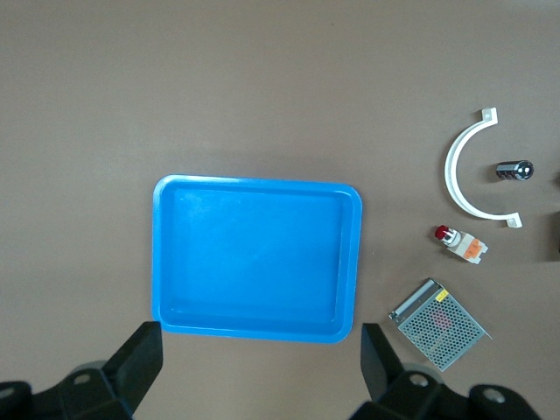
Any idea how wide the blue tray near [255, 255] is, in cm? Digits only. 33.3
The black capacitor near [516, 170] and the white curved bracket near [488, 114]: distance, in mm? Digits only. 98
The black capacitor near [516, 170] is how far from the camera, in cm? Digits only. 51.1
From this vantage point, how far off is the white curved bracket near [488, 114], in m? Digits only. 0.531
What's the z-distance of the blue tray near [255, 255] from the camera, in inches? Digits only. 22.7
